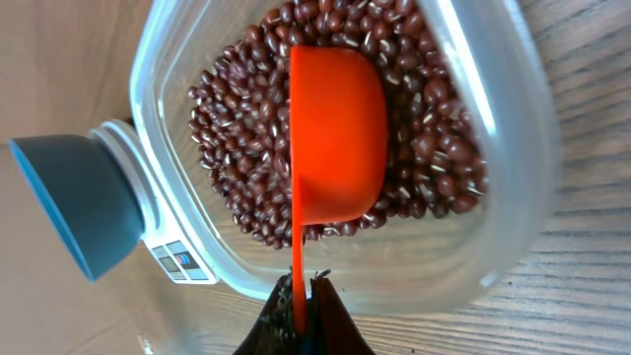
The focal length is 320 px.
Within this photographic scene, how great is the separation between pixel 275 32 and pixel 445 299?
15.4 cm

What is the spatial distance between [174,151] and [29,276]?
3.466ft

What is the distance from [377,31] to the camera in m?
0.106

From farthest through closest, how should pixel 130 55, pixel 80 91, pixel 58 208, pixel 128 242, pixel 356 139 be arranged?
pixel 80 91
pixel 128 242
pixel 130 55
pixel 58 208
pixel 356 139

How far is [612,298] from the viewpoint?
117mm

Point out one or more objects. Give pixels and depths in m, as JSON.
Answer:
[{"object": "small dark red-brown beans", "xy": [232, 108], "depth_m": 0.147}, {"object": "small red plastic scoop", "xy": [335, 128], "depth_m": 0.100}]

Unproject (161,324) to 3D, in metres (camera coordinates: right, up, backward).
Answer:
(-0.347, -0.341, -0.728)

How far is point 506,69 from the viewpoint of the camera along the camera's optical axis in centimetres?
10.5

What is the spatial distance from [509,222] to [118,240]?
34.4cm

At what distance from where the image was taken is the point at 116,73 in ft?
1.153

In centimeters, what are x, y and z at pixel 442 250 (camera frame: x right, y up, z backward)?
(6.3, -3.7, -15.6)

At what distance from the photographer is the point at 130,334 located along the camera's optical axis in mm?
1032

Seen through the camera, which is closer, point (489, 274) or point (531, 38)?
point (531, 38)

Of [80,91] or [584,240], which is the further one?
[80,91]

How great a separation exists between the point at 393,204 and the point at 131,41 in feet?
0.985

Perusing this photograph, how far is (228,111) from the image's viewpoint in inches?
5.82

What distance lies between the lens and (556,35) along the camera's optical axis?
3.97 inches

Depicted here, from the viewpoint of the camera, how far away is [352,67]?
0.346 ft
